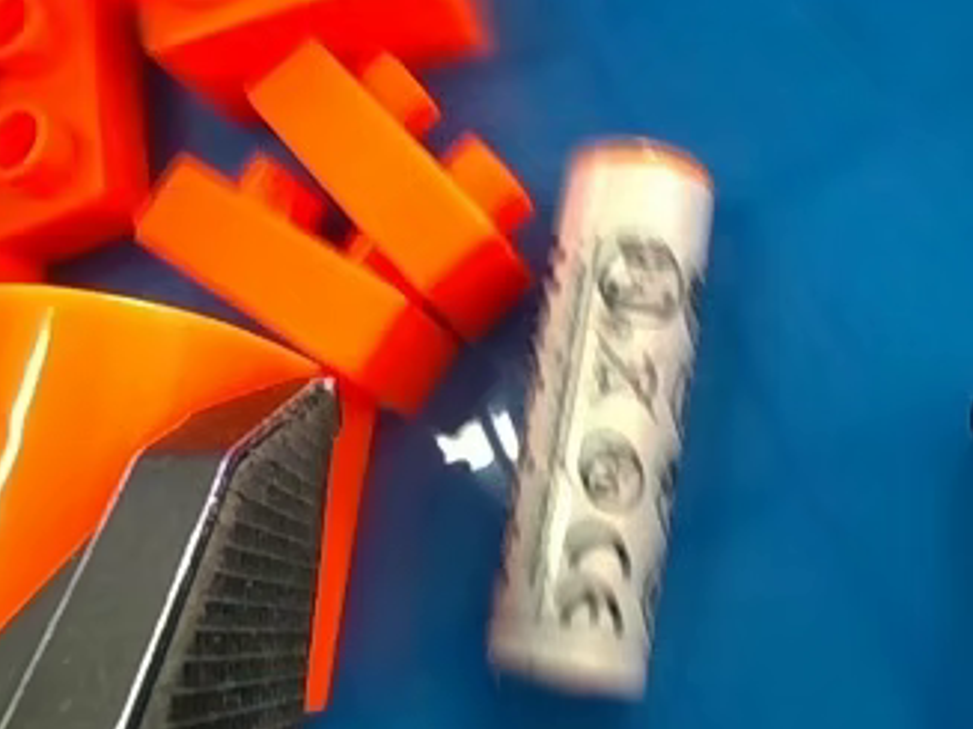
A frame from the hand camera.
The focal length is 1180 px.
Planning a pinch grasp: is the battery at pixel x=596, y=415 narrower than the 3 cm finger gap? Write 1 for yes and 0 for no.
1
What is the true length of the battery at pixel x=596, y=415, not its size in pixels? Reply in plain English.
I'd say 5.0 cm.
Checking: how far is the battery at pixel x=596, y=415 from my camera right now? Reply in plain English.
10.3 cm or so.
